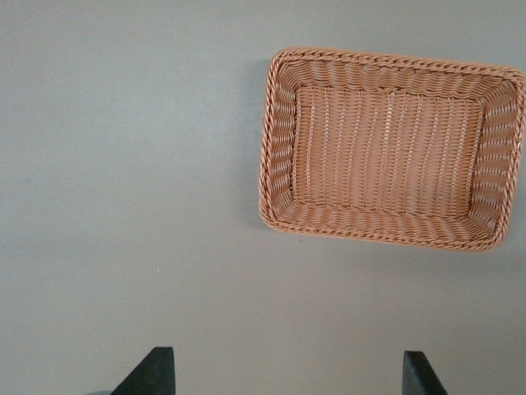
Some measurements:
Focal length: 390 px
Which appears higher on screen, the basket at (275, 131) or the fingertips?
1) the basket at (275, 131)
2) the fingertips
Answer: 1)
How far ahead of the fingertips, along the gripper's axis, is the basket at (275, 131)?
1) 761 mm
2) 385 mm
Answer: 2)
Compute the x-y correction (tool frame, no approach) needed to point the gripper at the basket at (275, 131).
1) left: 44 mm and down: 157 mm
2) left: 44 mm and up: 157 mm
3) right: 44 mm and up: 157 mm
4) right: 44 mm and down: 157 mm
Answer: 2)
